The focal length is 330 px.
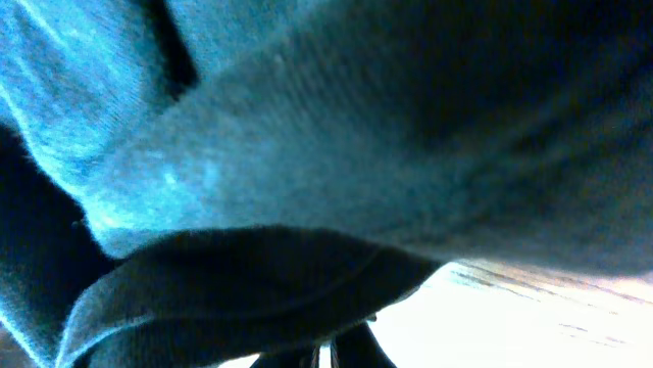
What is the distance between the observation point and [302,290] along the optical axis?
0.255ft

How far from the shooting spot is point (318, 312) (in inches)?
2.88

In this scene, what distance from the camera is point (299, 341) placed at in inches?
2.45
